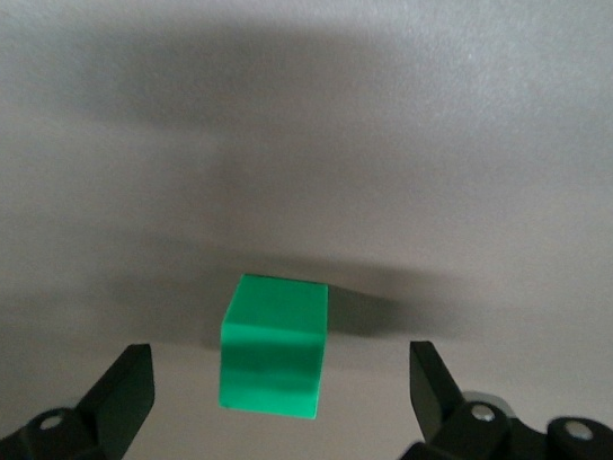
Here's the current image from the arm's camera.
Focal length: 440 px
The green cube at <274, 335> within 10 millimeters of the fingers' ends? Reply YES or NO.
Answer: NO
